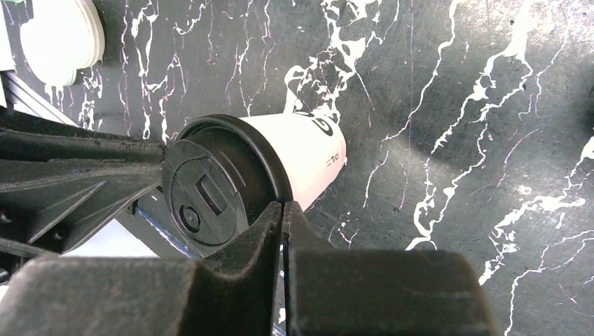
If I drew a straight line from the spot at pixel [52, 225] to the spot at pixel [405, 183], how long would it be?
Options: 13 cm | 22 cm
22 cm
how far away is the spot at pixel [548, 108] from the camera in this shot
Options: 38 cm | 183 cm | 83 cm | 17 cm
17 cm
Does the spot at pixel [52, 225] lie beyond 35 cm of the camera?
Options: Yes | No
No
From this vantage point, how far off is the spot at pixel [307, 75]?
Options: 25 cm | 38 cm | 58 cm | 90 cm
25 cm
Check whether the distance from the camera to the spot at pixel [405, 183] is below 10 cm.
Options: Yes | No
No
